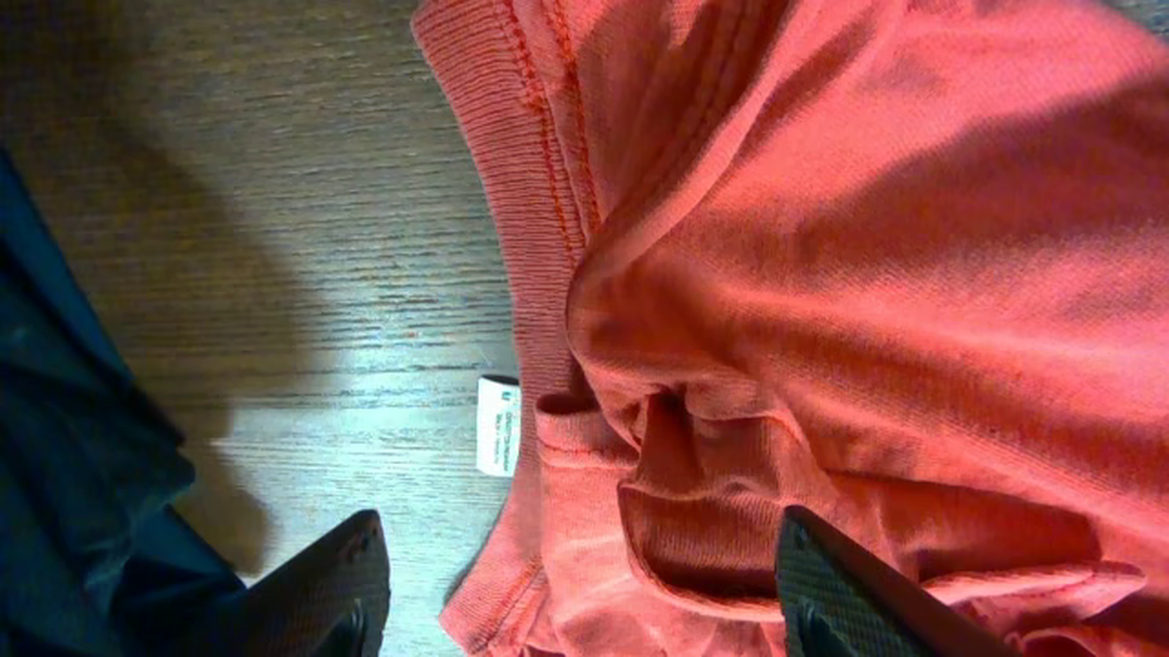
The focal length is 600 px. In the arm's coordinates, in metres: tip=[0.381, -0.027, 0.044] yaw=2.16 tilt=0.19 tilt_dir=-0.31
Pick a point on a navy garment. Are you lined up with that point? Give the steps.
Navy garment: at (70, 599)
Going straight down, the gripper lands at: (609, 397)
Error right in the picture ≈ -0.120 m
Error up in the picture ≈ -0.048 m
Picture right, in the arm's axes = (cos(yaw), sin(yaw)) = (cos(2.16), sin(2.16)) = (-0.556, 0.831)
Picture up, in the arm's axes = (-sin(yaw), cos(yaw)) = (-0.831, -0.556)
Move = error right * picture right + error up * picture up = -0.120 * (-0.556, 0.831) + (-0.048) * (-0.831, -0.556) = (0.107, -0.073) m
Target = tip + move = (0.381, -0.027) + (0.107, -0.073) = (0.488, -0.100) m
Length of the move = sqrt(0.107^2 + (-0.073)^2) = 0.130 m
Lined up (within 0.02 m)? 0.130 >= 0.02, so no
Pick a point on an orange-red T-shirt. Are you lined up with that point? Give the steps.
Orange-red T-shirt: at (830, 190)
Going straight down, the gripper lands at: (609, 397)
Error right in the picture ≈ 0.037 m
Error up in the picture ≈ 0.043 m
Picture right, in the arm's axes = (cos(yaw), sin(yaw)) = (cos(2.16), sin(2.16)) = (-0.556, 0.831)
Picture up, in the arm's axes = (-sin(yaw), cos(yaw)) = (-0.831, -0.556)
Move = error right * picture right + error up * picture up = 0.037 * (-0.556, 0.831) + 0.043 * (-0.831, -0.556) = (-0.056, 0.007) m
Target = tip + move = (0.381, -0.027) + (-0.056, 0.007) = (0.325, -0.020) m
Length of the move = sqrt((-0.056)^2 + 0.007^2) = 0.056 m
Lined up (within 0.02 m)? 0.056 >= 0.02, so no
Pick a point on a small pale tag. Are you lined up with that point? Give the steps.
Small pale tag: at (497, 427)
Going straight down, the gripper lands at: (609, 397)
Error right in the picture ≈ -0.031 m
Error up in the picture ≈ -0.029 m
Picture right, in the arm's axes = (cos(yaw), sin(yaw)) = (cos(2.16), sin(2.16)) = (-0.556, 0.831)
Picture up, in the arm's axes = (-sin(yaw), cos(yaw)) = (-0.831, -0.556)
Move = error right * picture right + error up * picture up = -0.031 * (-0.556, 0.831) + (-0.029) * (-0.831, -0.556) = (0.041, -0.010) m
Target = tip + move = (0.381, -0.027) + (0.041, -0.010) = (0.422, -0.037) m
Length of the move = sqrt(0.041^2 + (-0.010)^2) = 0.042 m
Lined up (within 0.02 m)? 0.042 >= 0.02, so no
